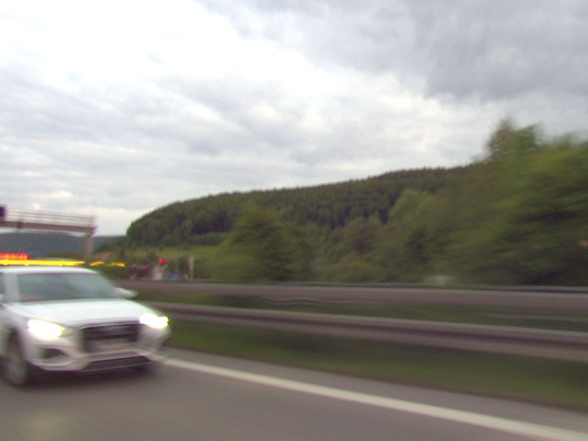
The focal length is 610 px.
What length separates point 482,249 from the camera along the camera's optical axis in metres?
41.3

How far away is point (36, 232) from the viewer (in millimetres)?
63514

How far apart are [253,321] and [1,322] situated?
14.4 ft

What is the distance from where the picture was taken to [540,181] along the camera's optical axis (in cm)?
3872

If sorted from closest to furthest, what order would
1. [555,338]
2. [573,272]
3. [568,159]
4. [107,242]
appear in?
[555,338] < [573,272] < [568,159] < [107,242]

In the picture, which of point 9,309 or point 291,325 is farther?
point 9,309

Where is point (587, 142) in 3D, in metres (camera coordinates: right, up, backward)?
(21.49, 5.63, -42.29)

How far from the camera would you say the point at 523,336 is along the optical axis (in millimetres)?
6620

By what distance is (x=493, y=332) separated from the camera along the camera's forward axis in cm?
698

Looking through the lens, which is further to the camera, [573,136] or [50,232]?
[50,232]

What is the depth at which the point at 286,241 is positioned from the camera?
65714 mm

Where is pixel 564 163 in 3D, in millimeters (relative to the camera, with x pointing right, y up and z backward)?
(17790, 3713, -38098)

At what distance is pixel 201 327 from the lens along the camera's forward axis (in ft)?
44.0

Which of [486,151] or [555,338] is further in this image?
[486,151]

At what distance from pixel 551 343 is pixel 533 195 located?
117 feet

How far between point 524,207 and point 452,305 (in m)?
31.6

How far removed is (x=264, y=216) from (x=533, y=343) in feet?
199

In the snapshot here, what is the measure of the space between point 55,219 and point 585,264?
5074cm

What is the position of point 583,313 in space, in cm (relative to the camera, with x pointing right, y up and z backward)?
(442, -137, -868)

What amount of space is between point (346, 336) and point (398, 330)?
2287 millimetres

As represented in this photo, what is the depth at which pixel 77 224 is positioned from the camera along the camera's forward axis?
216 ft

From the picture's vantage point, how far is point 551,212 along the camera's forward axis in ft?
124

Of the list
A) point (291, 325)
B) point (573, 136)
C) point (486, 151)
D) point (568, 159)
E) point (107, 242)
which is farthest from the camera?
point (486, 151)
